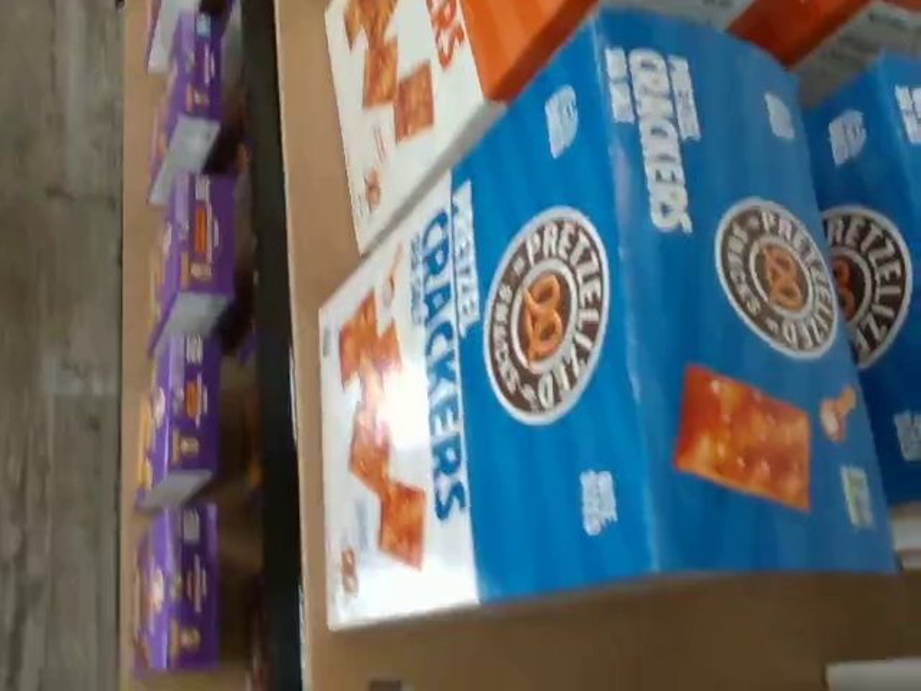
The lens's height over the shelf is 35.2 centimetres.
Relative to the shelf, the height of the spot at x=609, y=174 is 21.1 centimetres.
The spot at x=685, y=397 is 21.5 centimetres above the shelf.
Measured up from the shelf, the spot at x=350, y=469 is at 3.8 centimetres.
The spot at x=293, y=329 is 0.0 centimetres above the shelf.
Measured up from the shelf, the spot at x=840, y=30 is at 19.7 centimetres.
